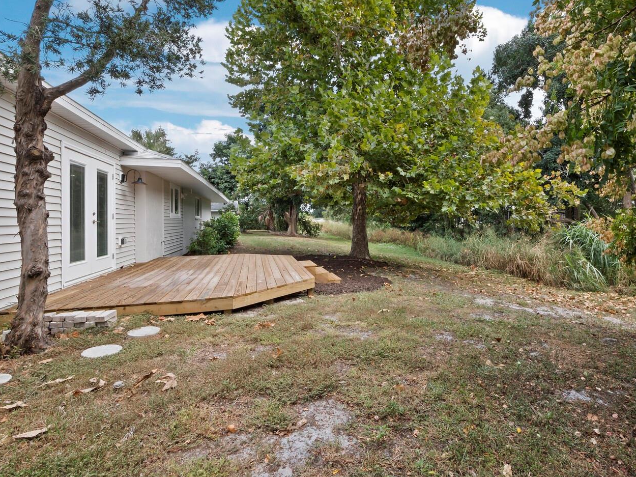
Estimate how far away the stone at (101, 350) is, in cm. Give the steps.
Edges: (80, 354), (122, 348)
Real size ≈ 37.4 cm
Apparent size = √((122 − 80)² + (354 − 348)²) = 42 px
Focal length ≈ 330 px
Distance from the camera = focal length × real size ÷ apparent size = 330 × 37.4 ÷ 42 = 293.9 cm
